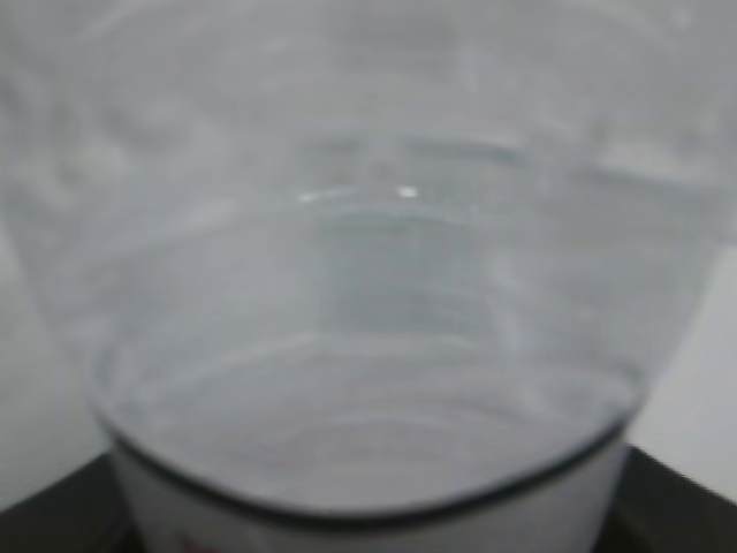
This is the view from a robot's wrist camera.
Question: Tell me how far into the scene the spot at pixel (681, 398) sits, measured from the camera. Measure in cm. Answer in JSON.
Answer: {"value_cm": 28.1}

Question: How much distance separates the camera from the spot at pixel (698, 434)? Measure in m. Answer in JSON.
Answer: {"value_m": 0.264}

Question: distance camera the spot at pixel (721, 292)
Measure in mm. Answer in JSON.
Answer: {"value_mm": 346}

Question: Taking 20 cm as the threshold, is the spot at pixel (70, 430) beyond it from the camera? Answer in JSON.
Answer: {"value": true}

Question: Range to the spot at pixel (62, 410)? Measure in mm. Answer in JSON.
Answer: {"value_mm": 260}

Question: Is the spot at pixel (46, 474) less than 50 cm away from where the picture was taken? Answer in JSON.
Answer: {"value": true}

